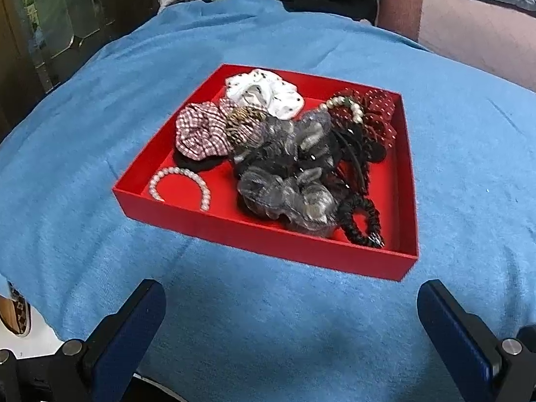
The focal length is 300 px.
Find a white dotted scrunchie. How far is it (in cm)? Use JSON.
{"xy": [266, 91], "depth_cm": 30.4}
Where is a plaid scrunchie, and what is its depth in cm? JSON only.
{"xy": [202, 130], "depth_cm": 26.2}
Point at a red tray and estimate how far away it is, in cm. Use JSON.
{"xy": [266, 233], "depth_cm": 20.3}
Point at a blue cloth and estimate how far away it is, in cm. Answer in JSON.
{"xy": [514, 172], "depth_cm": 30.9}
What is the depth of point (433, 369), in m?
0.167
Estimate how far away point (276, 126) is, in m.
0.237
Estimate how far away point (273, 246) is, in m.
0.211
